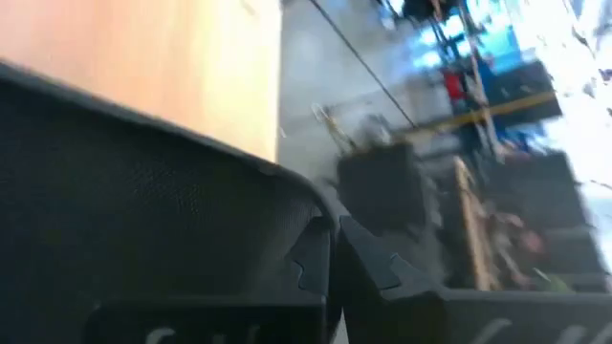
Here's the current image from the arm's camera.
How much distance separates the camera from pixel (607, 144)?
2.78 m

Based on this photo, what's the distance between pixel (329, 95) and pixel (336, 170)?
0.69 m

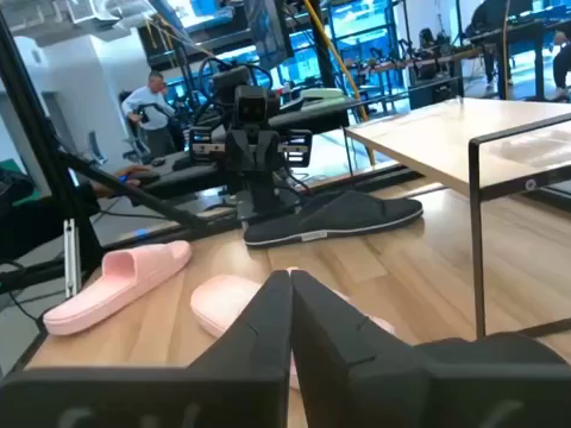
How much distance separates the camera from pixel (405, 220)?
0.59 m

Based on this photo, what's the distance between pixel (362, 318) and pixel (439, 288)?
0.38 m

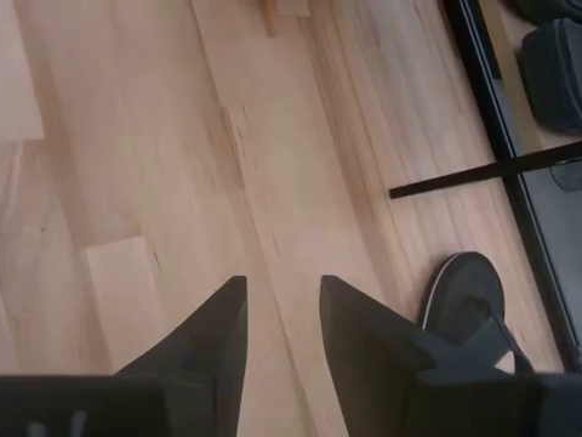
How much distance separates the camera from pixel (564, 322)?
0.53 m

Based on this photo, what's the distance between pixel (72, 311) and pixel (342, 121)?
0.30 m

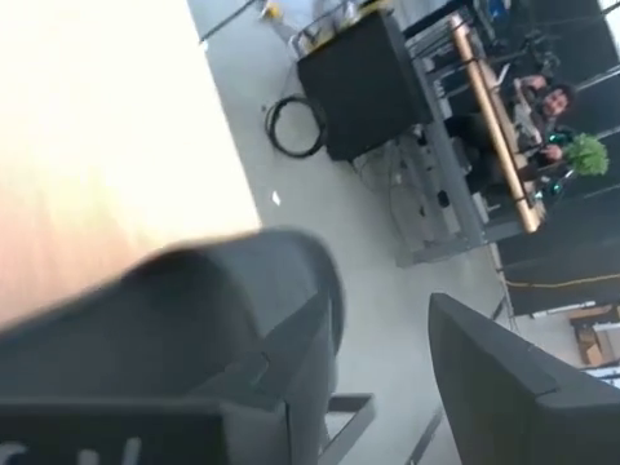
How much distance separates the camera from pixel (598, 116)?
3.30 m

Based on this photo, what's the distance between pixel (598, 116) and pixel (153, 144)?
3.98 m

